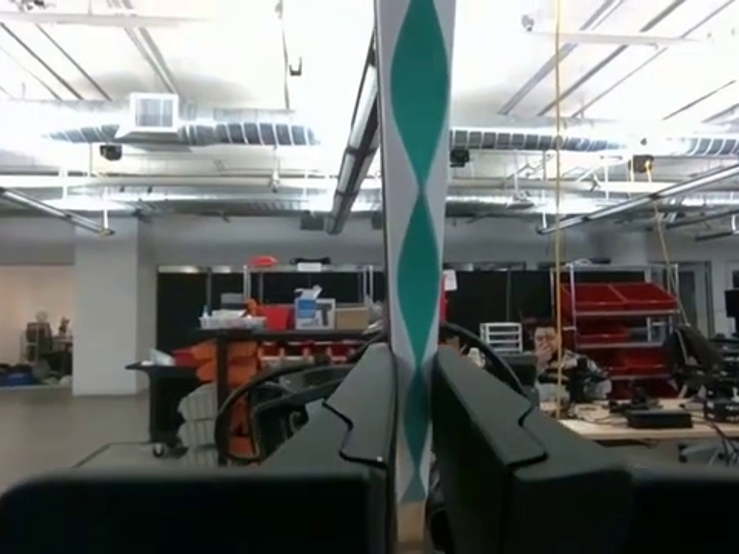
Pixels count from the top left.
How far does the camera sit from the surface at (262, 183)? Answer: 187.7 in
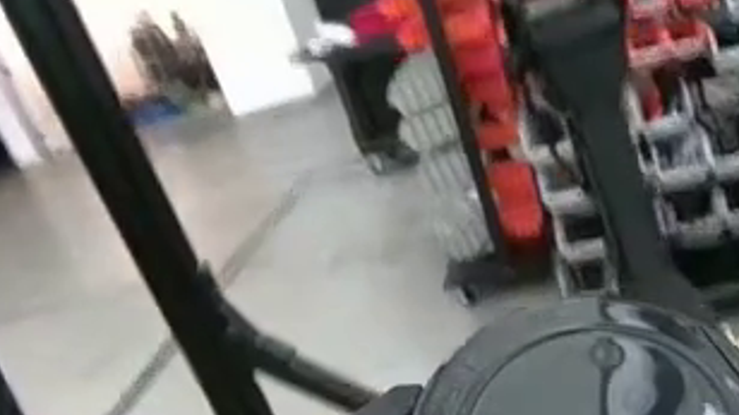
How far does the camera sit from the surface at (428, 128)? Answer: 111.0 in
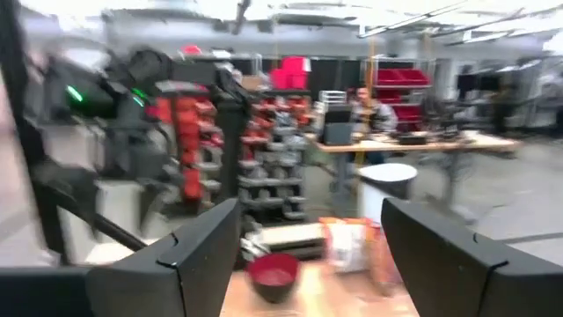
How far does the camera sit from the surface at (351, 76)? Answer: 195.2 in
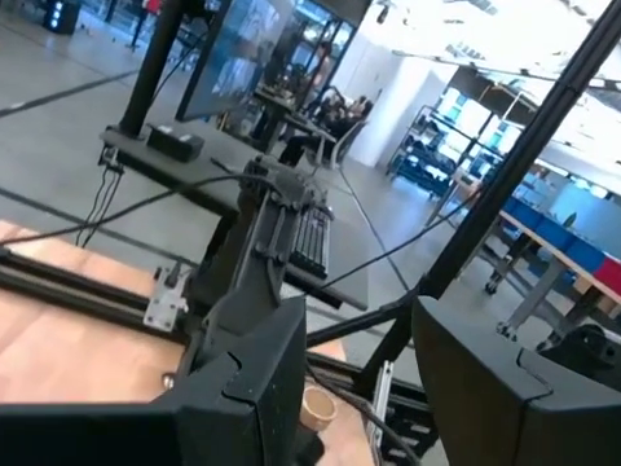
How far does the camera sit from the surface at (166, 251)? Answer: 101.2 in
